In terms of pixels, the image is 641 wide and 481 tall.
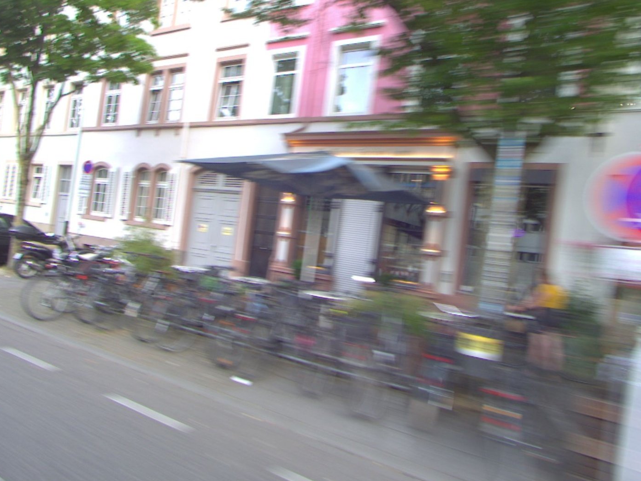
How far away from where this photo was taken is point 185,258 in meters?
14.7

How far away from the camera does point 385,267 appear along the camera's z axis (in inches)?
446

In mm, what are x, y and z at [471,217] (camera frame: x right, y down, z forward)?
(3314, -472, 10005)

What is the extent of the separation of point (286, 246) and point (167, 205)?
5.03 m

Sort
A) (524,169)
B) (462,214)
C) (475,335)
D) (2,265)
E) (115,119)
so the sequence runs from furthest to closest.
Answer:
1. (115,119)
2. (2,265)
3. (462,214)
4. (524,169)
5. (475,335)

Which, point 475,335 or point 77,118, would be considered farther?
point 77,118

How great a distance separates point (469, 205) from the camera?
32.9 feet

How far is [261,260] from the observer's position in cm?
1287

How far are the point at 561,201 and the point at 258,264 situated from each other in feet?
25.8

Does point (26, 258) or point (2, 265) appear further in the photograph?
point (2, 265)

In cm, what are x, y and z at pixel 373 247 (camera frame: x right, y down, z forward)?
(128, 17, 1097)

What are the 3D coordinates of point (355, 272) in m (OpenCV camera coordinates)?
(0.89, 0.77, 11.35)

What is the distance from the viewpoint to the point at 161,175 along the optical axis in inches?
653

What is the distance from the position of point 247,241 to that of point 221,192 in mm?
1936

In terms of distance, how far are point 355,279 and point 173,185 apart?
23.6 ft

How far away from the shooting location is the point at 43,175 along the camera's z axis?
62.9ft

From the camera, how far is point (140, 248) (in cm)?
889

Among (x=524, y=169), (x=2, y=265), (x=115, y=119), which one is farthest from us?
(x=115, y=119)

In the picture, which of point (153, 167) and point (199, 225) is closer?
point (199, 225)

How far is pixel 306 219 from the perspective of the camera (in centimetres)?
1279

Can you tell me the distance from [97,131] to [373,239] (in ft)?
40.7

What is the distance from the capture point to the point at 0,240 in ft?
38.6

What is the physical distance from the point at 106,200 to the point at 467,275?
43.3 feet
